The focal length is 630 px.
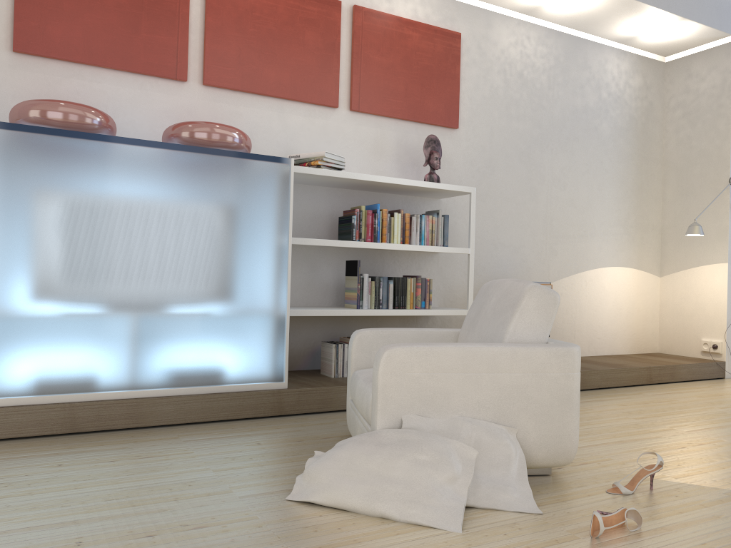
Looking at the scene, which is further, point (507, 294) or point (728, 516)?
point (507, 294)

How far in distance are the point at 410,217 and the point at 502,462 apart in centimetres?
240

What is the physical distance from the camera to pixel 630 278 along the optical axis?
6341 mm

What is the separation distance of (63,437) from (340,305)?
7.04 ft

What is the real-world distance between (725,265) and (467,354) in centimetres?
452

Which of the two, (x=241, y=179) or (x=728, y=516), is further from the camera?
(x=241, y=179)

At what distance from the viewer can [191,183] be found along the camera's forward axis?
11.6 ft

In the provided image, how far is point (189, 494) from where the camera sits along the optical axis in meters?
2.40

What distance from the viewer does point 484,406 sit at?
2596mm

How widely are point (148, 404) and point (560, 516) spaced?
2.19m

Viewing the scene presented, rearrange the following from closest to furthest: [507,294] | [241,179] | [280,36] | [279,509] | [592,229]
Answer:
[279,509] < [507,294] < [241,179] < [280,36] < [592,229]

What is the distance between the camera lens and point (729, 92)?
5.98 metres

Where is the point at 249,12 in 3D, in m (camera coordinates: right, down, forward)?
(-0.80, -1.80, 4.36)

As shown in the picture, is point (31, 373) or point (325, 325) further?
point (325, 325)

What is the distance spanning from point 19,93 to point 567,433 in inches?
139

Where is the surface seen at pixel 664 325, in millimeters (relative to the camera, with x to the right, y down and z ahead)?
(3073, 531, 6497)

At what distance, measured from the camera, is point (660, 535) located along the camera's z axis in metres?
2.14

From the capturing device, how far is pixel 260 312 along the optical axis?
3741mm

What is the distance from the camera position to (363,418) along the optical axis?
2.86 m

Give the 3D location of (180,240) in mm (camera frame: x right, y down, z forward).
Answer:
(-1025, -184, 3515)

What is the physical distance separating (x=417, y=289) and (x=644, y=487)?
2264 mm

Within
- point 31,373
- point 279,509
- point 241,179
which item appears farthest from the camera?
point 241,179

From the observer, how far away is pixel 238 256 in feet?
12.1
